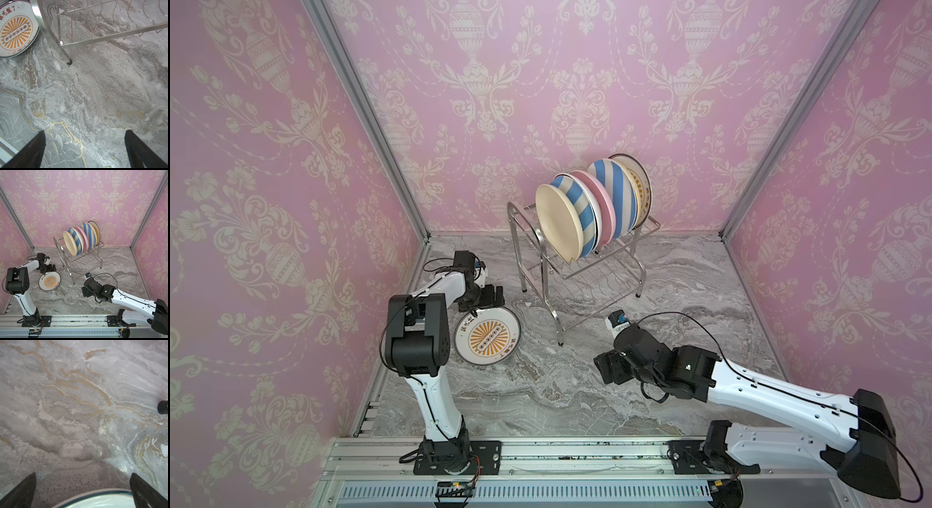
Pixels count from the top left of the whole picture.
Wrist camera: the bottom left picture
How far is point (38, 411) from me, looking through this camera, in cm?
8.9

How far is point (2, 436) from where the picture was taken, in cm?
8.4

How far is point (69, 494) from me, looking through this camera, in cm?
10.9

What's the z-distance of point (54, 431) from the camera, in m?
0.095

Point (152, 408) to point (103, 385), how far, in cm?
6.9

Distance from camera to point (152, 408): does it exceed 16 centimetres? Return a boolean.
false

